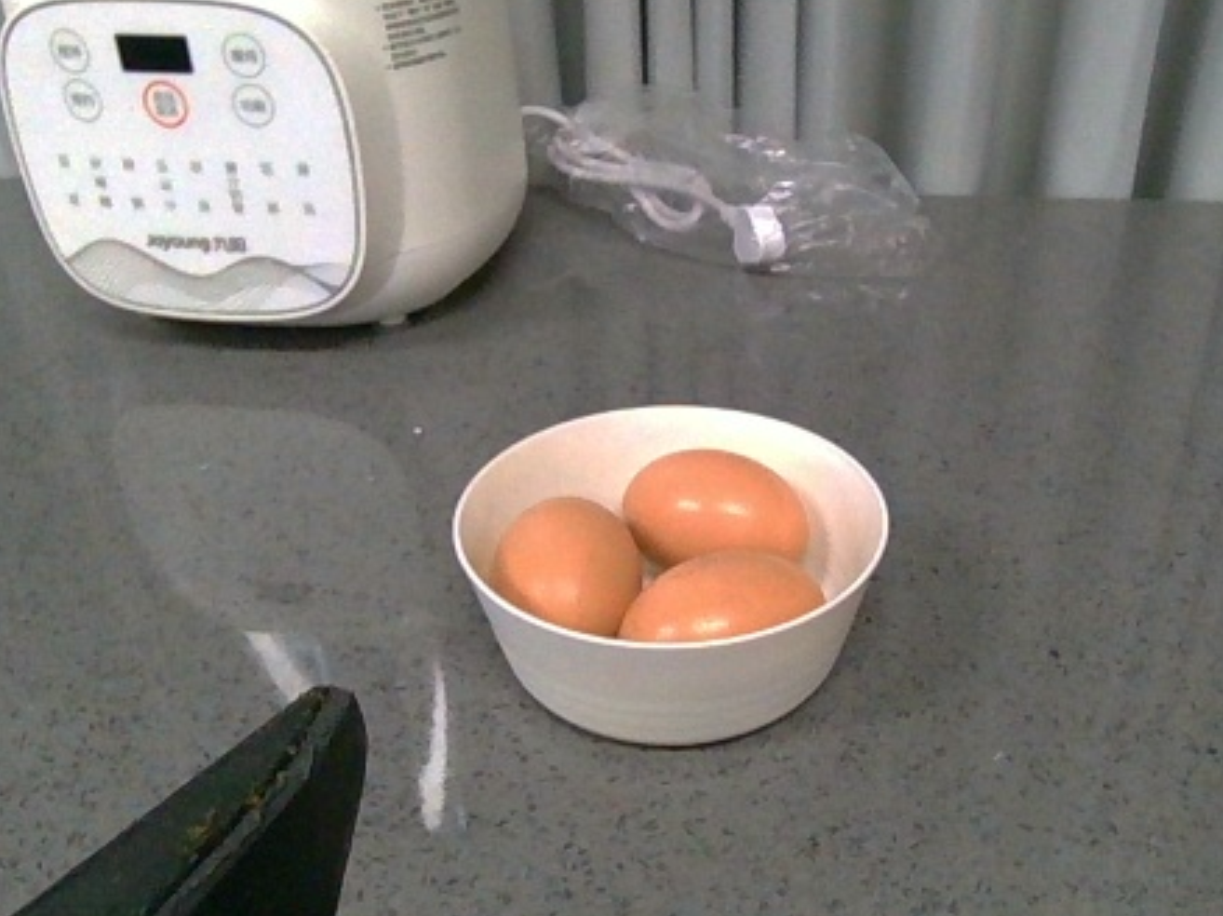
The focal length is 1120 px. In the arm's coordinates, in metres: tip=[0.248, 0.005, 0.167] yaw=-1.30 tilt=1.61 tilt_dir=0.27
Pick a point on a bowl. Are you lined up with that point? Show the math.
Bowl: at (674, 693)
Going straight down, the gripper lands: below the picture
Error right in the picture ≈ -0.017 m
Error up in the picture ≈ 0.140 m
Picture right, in the arm's axes = (cos(yaw), sin(yaw)) = (cos(-1.30), sin(-1.30)) = (0.267, -0.964)
Picture up, in the arm's axes = (-sin(yaw), cos(yaw)) = (0.964, 0.267)
Move = error right × picture right + error up × picture up = -0.017 × (0.267, -0.964) + 0.140 × (0.964, 0.267) = (0.130, 0.054) m
Target = tip + move = (0.248, 0.005) + (0.130, 0.054) = (0.378, 0.059) m
Length of the move = √(0.130² + 0.054²) = 0.141 m
Lined up (within 0.02 m)? 0.141 ≥ 0.02, so no
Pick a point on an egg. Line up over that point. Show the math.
Egg: at (568, 565)
Going straight down, the gripper lands: below the picture
Error right in the picture ≈ -0.047 m
Error up in the picture ≈ 0.176 m
Picture right, in the arm's axes = (cos(yaw), sin(yaw)) = (cos(-1.30), sin(-1.30)) = (0.267, -0.964)
Picture up, in the arm's axes = (-sin(yaw), cos(yaw)) = (0.964, 0.267)
Move = error right × picture right + error up × picture up = -0.047 × (0.267, -0.964) + 0.176 × (0.964, 0.267) = (0.157, 0.092) m
Target = tip + move = (0.248, 0.005) + (0.157, 0.092) = (0.405, 0.097) m
Length of the move = √(0.157² + 0.092²) = 0.182 m
Already lined up (within 0.02 m)? 0.182 ≥ 0.02, so no
